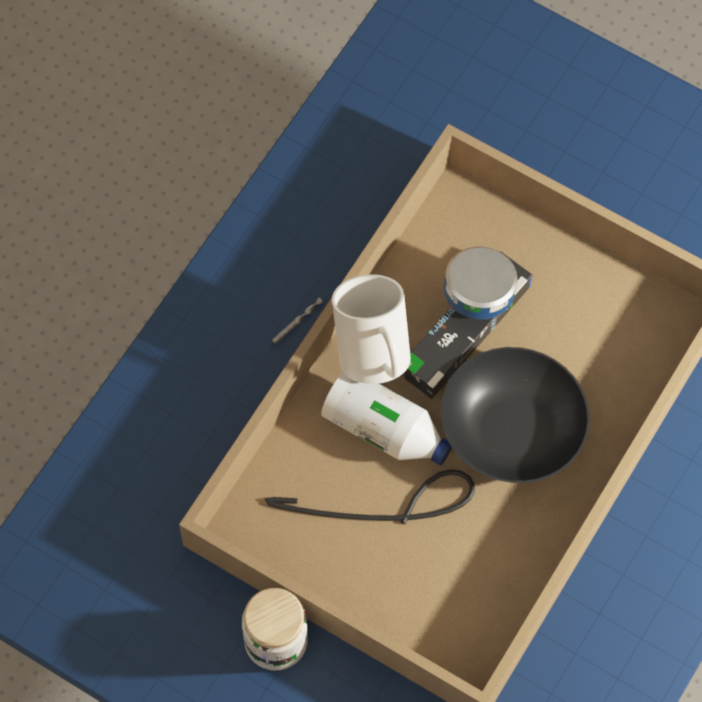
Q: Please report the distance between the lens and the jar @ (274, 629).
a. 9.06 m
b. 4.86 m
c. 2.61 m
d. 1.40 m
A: c.
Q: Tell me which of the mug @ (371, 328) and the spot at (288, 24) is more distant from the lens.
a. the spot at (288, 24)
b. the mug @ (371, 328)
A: a.
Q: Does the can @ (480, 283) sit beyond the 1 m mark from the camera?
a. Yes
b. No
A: a.
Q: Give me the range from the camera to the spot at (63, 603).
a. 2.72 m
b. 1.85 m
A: a.
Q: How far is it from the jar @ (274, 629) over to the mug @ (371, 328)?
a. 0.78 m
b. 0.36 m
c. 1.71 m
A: b.
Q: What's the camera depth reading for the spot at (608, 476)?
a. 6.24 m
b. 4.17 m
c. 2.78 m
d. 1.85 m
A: c.
